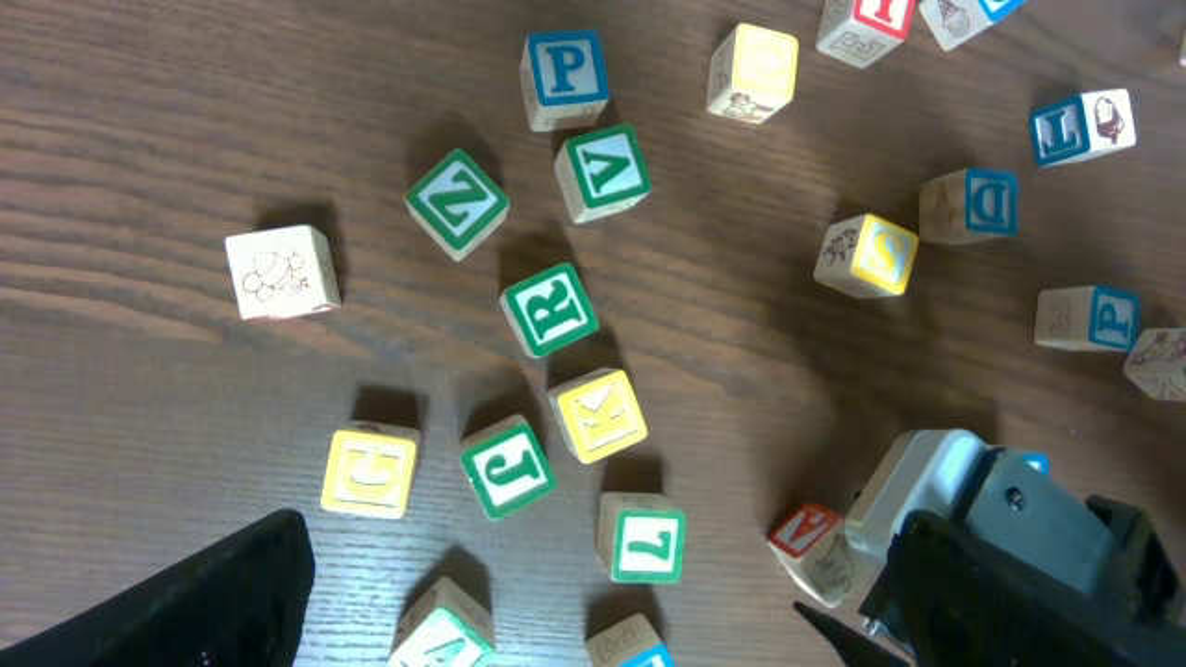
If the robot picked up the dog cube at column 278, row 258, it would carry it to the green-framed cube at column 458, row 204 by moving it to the right in the frame.
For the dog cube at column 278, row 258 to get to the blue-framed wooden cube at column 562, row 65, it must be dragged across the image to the right.
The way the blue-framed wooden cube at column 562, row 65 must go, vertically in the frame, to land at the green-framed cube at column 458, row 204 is down.
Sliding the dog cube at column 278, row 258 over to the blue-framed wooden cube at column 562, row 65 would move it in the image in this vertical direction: up.
